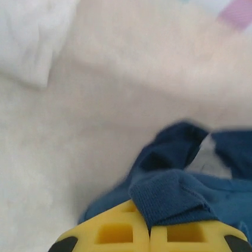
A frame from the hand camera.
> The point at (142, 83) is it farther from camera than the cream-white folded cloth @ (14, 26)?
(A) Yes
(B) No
A
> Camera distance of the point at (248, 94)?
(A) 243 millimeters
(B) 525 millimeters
B
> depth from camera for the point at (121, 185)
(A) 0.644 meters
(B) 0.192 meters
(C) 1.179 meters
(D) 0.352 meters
D
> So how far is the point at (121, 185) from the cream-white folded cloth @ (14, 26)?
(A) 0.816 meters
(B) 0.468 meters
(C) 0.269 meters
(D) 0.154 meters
C
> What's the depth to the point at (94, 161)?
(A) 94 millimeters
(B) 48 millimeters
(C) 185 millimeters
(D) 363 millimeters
D
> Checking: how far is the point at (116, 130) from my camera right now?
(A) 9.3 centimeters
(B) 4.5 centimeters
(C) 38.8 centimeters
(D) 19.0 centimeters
C
